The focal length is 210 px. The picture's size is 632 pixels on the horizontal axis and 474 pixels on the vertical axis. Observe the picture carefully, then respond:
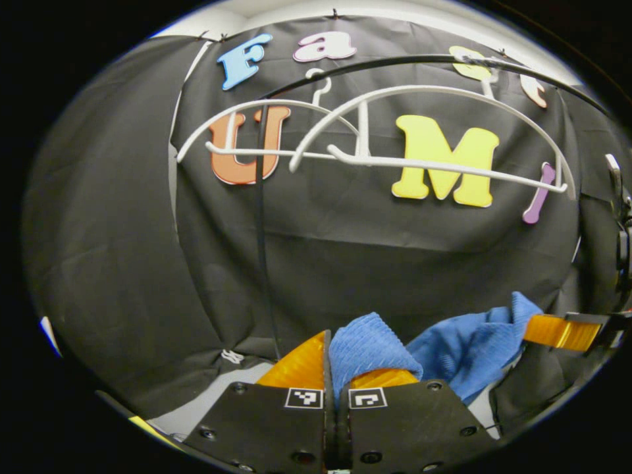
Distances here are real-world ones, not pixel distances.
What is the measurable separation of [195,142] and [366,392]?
0.795 meters

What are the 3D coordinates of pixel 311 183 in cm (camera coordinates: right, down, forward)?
(-1.6, -17.2, 57.7)

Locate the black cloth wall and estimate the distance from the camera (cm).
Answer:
(351, 243), 61.5 cm

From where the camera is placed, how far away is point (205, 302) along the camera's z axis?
2.689ft

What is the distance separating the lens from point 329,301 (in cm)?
70.4

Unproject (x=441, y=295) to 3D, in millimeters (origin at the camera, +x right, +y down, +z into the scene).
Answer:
(438, 234, 621)

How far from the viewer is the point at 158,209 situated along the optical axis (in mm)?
570

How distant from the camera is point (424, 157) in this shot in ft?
1.585

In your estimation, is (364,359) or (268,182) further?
(268,182)

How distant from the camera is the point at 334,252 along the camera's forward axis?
2.083ft

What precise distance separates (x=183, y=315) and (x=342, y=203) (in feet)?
2.620

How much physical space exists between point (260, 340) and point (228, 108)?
1064 mm

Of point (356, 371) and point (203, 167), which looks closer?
point (356, 371)

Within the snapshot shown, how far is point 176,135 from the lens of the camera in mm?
546

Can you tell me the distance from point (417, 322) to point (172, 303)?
0.966 m

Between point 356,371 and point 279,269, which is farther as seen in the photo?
point 279,269

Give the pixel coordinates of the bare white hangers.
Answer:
[378,131]

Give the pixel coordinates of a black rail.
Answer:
(417, 59)

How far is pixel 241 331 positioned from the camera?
2.788 ft

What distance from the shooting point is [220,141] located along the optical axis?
1.844 feet
